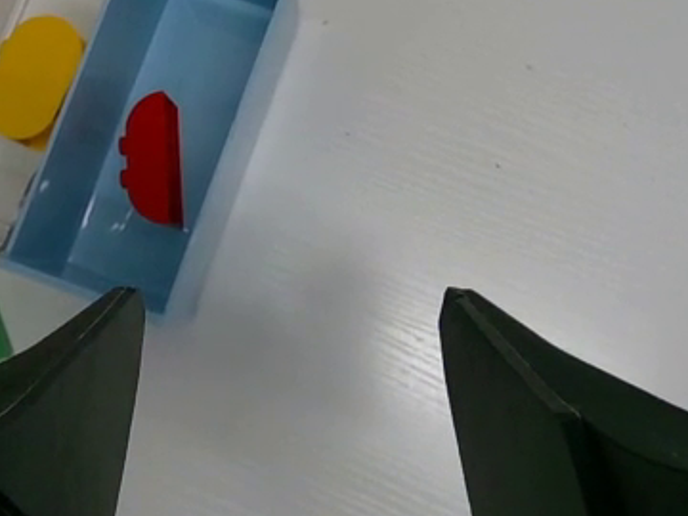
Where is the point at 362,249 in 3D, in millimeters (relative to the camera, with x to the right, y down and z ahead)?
(9, -5, 382)

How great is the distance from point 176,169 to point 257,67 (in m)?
0.07

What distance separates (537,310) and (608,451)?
1.039ft

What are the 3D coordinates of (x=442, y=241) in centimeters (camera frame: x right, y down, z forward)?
(4.9, -0.9, 38.3)

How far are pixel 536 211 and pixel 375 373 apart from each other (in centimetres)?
11.5

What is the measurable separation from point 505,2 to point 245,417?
252 millimetres

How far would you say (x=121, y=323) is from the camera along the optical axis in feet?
0.42

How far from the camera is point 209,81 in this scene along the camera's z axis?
0.38 metres

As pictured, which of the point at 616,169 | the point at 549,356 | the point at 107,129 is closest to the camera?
the point at 549,356

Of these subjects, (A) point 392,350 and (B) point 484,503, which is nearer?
(B) point 484,503

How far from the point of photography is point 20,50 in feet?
1.15

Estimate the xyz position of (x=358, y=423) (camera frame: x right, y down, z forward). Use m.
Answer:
(0.006, 0.080, 0.377)

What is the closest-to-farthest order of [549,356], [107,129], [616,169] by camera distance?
[549,356], [107,129], [616,169]

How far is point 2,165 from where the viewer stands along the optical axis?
378 millimetres

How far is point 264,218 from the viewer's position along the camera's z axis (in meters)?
0.38

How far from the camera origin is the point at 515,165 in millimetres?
387

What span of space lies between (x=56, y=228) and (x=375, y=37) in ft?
0.61

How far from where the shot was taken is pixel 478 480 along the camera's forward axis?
125 millimetres

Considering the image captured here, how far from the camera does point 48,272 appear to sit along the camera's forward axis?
1.030 ft

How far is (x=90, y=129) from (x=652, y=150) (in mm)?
280

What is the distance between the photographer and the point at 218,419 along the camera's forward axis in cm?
37.5

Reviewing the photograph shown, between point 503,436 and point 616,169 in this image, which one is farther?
point 616,169

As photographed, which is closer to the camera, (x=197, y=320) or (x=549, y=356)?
(x=549, y=356)
